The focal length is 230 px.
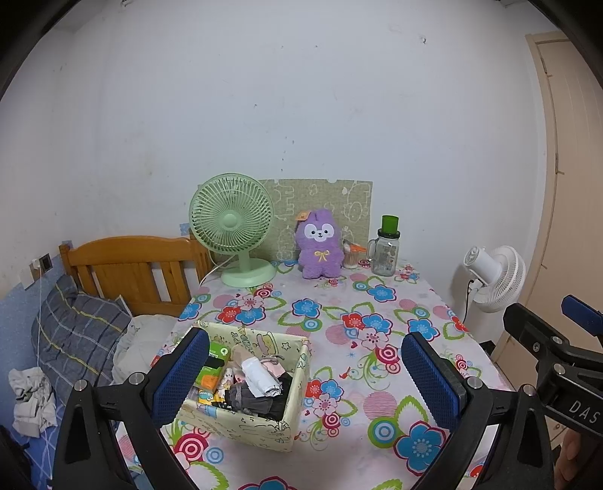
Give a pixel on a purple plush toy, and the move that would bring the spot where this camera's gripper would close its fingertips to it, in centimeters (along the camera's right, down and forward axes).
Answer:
[319, 245], offset (5.0, -8.9, 57.2)

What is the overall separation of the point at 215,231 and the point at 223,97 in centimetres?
47.4

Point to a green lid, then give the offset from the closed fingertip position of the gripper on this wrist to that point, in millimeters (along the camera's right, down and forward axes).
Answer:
(389, 225), offset (264, -151, 538)

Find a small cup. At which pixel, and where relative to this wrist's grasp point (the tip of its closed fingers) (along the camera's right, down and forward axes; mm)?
(350, 254), offset (154, -63, 624)

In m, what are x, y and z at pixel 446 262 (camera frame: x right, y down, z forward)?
(0.620, -0.005, 0.875)

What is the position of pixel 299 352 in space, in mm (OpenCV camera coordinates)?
(-5, 130, 318)

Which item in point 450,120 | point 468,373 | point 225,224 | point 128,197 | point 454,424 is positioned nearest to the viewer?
point 454,424

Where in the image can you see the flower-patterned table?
(377, 339)

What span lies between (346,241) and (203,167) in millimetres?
569

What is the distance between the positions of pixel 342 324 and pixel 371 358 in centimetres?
12.0

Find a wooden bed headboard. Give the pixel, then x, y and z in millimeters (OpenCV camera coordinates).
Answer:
(132, 264), at (-726, 3, 787)

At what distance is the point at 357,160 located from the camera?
0.710 m

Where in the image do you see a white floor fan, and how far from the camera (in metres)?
(494,274), 0.681 metres

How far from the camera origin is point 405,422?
276 millimetres

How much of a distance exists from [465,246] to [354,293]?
63.2 centimetres

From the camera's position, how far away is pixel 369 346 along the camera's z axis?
446 mm

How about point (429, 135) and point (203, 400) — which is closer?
point (203, 400)

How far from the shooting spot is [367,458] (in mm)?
230

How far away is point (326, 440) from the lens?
263 millimetres

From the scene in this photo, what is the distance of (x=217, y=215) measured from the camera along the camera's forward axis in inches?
21.13

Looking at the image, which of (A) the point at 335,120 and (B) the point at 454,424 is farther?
(A) the point at 335,120

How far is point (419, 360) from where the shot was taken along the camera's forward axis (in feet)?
0.289

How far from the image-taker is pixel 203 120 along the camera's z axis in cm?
62.2
